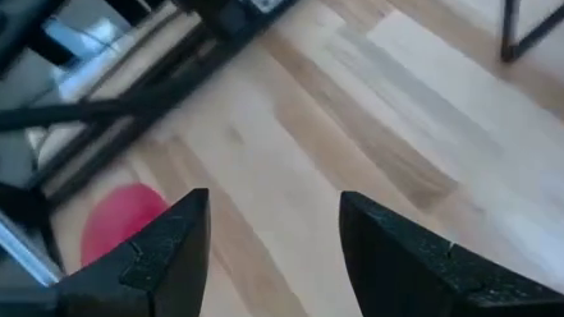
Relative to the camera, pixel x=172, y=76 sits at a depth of 20.4 in.
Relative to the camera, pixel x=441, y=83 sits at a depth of 15.9 in.
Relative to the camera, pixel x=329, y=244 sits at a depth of 15.2 in.
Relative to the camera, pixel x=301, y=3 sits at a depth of 20.0 in.
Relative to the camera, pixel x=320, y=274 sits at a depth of 14.9 in.
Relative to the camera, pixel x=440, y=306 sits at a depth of 2.6 in.
